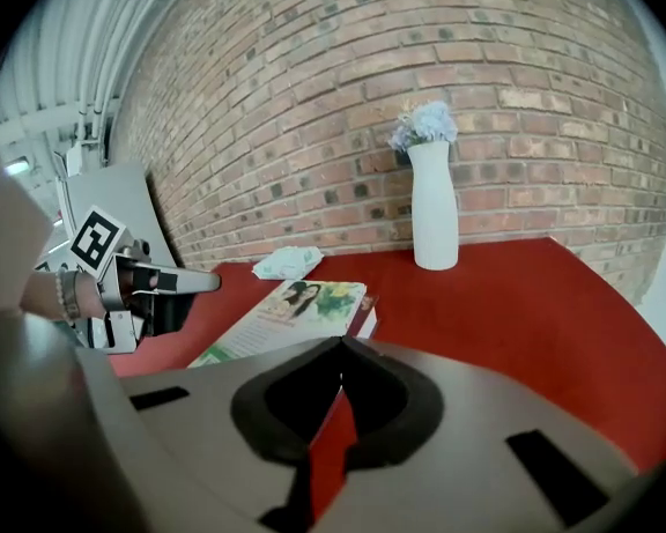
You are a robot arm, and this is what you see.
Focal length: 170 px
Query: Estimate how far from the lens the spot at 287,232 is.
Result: 55.9 cm.
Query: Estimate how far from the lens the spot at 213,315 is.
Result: 38.3 cm.
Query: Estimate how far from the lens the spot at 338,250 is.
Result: 51.8 cm.
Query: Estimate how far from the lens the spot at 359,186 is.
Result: 40.8 cm.
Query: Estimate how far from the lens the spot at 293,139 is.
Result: 40.1 cm.
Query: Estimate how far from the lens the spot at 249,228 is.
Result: 61.3 cm.
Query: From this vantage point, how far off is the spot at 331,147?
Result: 38.1 cm.
